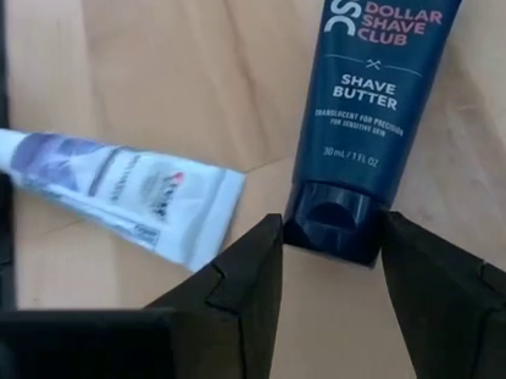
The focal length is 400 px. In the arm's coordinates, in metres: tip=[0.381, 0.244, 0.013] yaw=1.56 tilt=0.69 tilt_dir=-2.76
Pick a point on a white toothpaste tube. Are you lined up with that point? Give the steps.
White toothpaste tube: pixel (161, 196)
Spot straight below the gripper: (329, 229)
Error right in the picture ~ -0.059 m
Error up in the picture ~ 0.012 m
Picture right, in the arm's axes = (cos(yaw), sin(yaw)) = (cos(1.56), sin(1.56)) = (0.011, 1.000)
Picture up, in the arm's axes = (-sin(yaw), cos(yaw)) = (-1.000, 0.011)
Move = error right * picture right + error up * picture up = -0.059 * (0.011, 1.000) + 0.012 * (-1.000, 0.011) = (-0.013, -0.059) m
New position = tip + move = (0.381, 0.244) + (-0.013, -0.059) = (0.368, 0.185) m
Distance to move = sqrt((-0.013)**2 + (-0.059)**2) = 0.060 m
Lined up (within 0.02 m)? 0.060 >= 0.02, so no
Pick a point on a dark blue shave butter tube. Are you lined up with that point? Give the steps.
Dark blue shave butter tube: pixel (391, 0)
Spot straight below the gripper: (329, 229)
Error right in the picture ~ 0.021 m
Error up in the picture ~ 0.069 m
Picture right, in the arm's axes = (cos(yaw), sin(yaw)) = (cos(1.56), sin(1.56)) = (0.011, 1.000)
Picture up, in the arm's axes = (-sin(yaw), cos(yaw)) = (-1.000, 0.011)
Move = error right * picture right + error up * picture up = 0.021 * (0.011, 1.000) + 0.069 * (-1.000, 0.011) = (-0.069, 0.022) m
New position = tip + move = (0.381, 0.244) + (-0.069, 0.022) = (0.312, 0.266) m
Distance to move = sqrt((-0.069)**2 + 0.022**2) = 0.072 m
Lined up (within 0.02 m)? 0.072 >= 0.02, so no
